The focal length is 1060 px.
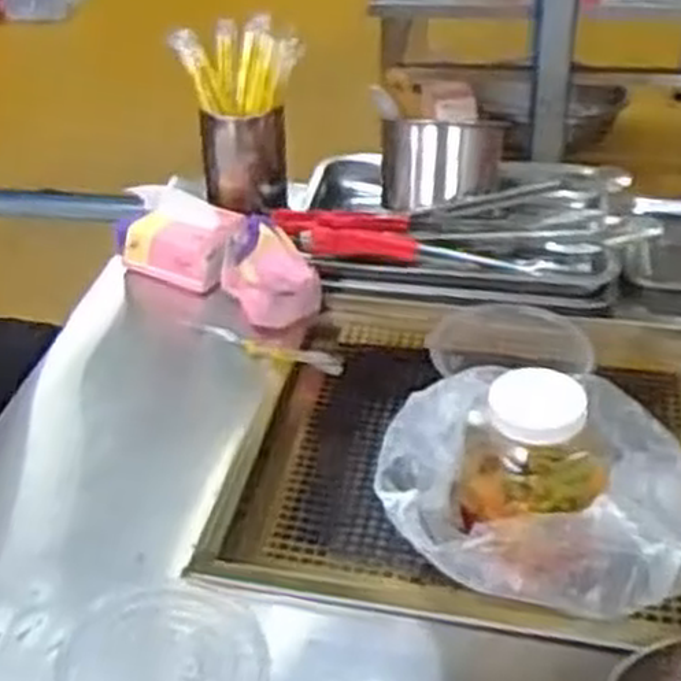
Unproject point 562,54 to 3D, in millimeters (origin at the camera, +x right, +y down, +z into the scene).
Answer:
(421, -544, 2003)

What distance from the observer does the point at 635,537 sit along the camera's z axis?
787mm

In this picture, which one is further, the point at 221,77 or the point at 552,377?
the point at 221,77

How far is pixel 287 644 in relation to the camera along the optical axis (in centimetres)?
75.6

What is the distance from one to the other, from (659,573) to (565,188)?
1.741 feet

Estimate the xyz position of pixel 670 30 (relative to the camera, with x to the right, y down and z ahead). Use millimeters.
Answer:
(782, -737, 2519)

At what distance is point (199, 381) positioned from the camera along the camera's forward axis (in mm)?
1095

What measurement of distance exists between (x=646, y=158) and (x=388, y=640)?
6.600ft

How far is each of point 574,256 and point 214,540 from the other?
52.9 cm

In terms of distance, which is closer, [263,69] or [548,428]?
[548,428]

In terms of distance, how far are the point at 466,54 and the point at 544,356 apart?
1.79m

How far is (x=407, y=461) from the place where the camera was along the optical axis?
860 mm

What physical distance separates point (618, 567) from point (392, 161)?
0.56 meters

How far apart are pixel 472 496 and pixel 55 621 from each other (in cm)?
33.3

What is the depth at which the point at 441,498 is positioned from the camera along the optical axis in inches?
34.15

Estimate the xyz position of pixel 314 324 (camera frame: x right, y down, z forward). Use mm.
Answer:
(-28, -18, 1117)

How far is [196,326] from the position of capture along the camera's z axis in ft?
3.67

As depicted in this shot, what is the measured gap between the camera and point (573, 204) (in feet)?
3.93

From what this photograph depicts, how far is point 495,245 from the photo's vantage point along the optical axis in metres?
1.18

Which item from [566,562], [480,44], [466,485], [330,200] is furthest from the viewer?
[480,44]

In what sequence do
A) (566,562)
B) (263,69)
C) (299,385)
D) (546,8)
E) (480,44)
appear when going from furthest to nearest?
(480,44) → (546,8) → (263,69) → (299,385) → (566,562)

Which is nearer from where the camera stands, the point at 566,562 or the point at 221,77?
the point at 566,562

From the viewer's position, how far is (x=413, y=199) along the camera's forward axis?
3.910ft
